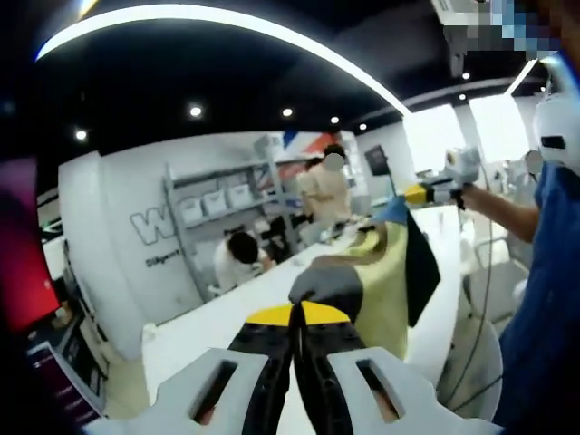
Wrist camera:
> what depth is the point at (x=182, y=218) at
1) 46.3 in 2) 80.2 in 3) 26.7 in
2) 80.2 in
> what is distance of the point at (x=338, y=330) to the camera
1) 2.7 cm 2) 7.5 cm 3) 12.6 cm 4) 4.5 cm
2) 7.5 cm
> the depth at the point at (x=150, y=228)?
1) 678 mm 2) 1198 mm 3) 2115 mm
3) 2115 mm
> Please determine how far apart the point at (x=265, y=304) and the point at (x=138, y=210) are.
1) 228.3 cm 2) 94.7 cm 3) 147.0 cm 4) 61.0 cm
1) 228.3 cm
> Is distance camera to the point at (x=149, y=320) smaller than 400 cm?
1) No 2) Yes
2) Yes
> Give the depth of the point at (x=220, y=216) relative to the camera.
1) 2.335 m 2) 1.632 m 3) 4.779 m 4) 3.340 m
1) 2.335 m
